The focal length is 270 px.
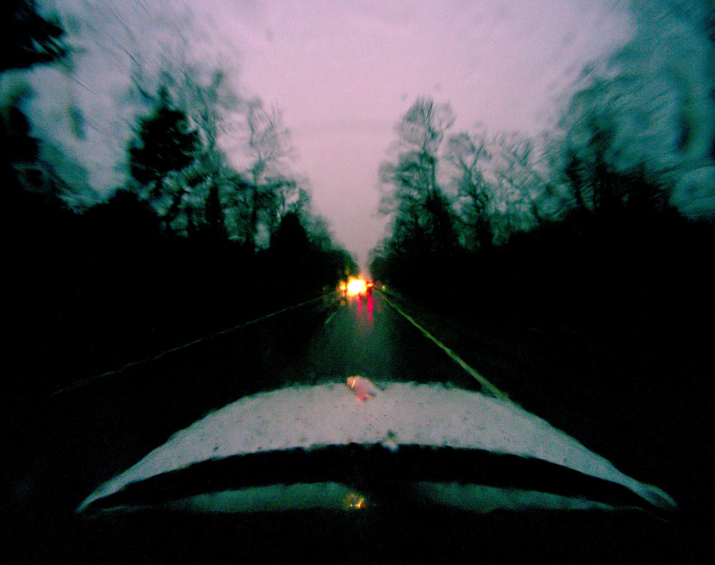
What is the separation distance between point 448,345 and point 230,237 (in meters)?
21.6

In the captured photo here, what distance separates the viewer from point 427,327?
897 cm

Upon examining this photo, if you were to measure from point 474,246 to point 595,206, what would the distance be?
1235 cm

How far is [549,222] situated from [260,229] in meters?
26.4

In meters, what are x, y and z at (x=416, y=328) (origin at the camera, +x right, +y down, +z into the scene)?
(1.80, 1.55, 8.85)

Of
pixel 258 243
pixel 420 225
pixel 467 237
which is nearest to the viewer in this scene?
pixel 467 237

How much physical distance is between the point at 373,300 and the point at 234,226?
16.7 meters

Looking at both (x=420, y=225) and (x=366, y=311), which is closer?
(x=366, y=311)

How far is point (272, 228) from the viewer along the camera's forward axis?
97.0 ft

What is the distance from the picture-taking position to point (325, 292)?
3778cm

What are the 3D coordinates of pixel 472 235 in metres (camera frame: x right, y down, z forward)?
(10.25, -4.22, 25.05)

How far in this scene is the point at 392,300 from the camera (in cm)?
2280

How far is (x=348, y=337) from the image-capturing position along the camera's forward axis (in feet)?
24.8

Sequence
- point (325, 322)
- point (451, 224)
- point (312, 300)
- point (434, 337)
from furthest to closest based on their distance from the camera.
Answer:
point (451, 224)
point (312, 300)
point (325, 322)
point (434, 337)

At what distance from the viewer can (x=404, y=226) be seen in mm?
44464

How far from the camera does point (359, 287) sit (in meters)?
30.1

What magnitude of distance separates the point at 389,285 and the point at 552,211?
24237mm

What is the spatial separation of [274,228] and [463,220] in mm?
19725

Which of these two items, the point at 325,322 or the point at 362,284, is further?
the point at 362,284

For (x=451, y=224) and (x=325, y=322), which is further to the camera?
(x=451, y=224)

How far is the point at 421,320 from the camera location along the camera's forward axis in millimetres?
10680

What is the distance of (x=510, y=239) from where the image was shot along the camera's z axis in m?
16.3

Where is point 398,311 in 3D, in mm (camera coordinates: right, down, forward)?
(1927, 1630, 14438)
